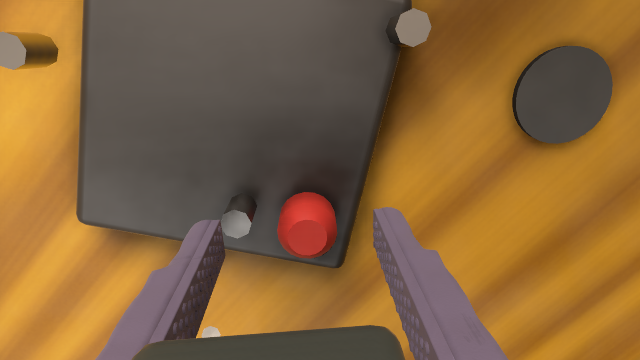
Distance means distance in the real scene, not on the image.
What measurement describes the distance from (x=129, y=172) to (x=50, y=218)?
0.065 meters

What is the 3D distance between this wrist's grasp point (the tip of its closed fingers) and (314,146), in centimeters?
4.6

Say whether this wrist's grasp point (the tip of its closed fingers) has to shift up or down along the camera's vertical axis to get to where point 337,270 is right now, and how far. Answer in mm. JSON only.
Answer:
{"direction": "down", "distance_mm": 31}

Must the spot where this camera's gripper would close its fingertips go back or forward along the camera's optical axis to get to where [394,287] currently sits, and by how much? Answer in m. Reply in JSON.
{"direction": "back", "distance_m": 0.037}

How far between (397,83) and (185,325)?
14.7 centimetres

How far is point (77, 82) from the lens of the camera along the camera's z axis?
0.198 metres

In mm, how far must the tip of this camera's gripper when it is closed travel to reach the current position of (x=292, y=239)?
18

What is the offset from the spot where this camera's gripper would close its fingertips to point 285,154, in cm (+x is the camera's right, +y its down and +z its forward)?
(-0.8, -3.4, 2.7)

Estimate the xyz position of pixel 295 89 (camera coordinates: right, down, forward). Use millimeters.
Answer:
(-11, -41, 184)

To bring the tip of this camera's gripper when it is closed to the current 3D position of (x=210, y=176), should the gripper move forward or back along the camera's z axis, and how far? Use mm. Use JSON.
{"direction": "forward", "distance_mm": 29}

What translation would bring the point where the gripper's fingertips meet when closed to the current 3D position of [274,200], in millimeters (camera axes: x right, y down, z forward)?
(-14, -11, 34)

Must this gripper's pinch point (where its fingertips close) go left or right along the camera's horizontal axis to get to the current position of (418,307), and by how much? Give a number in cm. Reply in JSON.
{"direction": "right", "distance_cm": 3.4}

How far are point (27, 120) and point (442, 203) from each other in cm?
21.9

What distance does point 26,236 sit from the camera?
22.3cm

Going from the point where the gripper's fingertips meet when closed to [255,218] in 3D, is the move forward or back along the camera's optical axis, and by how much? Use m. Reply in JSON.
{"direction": "forward", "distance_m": 0.037}

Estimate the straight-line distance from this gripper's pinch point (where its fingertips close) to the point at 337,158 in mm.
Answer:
46

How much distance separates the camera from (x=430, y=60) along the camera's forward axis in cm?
19.9

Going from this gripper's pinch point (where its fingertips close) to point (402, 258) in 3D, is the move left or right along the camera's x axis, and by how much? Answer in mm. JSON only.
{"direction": "right", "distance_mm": 34}

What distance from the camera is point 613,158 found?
218 mm

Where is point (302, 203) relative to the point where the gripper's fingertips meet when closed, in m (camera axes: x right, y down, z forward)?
(0.001, -0.011, 0.019)
